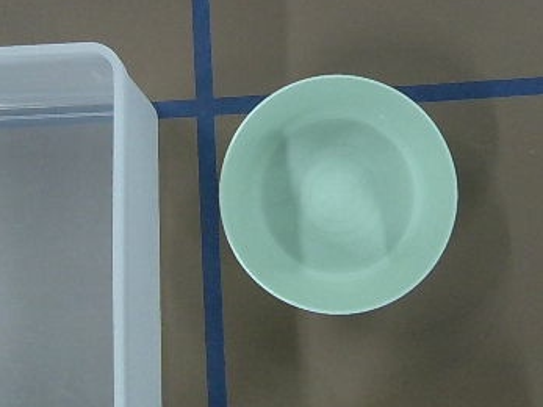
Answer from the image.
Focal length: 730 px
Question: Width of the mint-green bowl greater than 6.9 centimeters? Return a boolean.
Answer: True

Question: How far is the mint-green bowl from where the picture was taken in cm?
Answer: ~40.8 centimeters.

